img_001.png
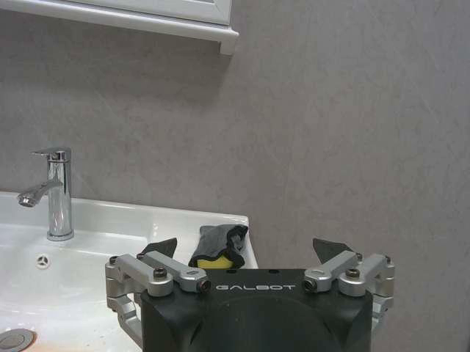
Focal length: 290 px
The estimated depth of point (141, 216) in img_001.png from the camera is 24.9 in.
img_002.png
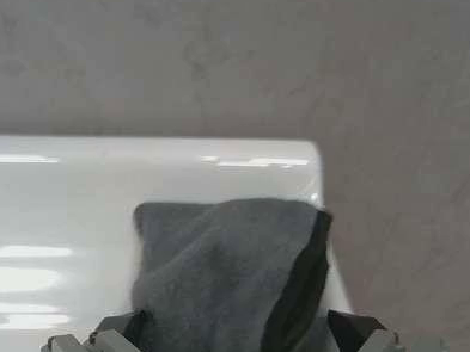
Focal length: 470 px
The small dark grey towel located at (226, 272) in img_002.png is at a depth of 7.7 in.
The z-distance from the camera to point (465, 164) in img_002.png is 12.6 in.
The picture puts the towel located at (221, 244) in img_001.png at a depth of 21.1 in.
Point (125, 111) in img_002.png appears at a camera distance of 10.4 in.
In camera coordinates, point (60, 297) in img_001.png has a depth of 21.1 in.
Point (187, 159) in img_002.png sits 10.1 in from the camera.
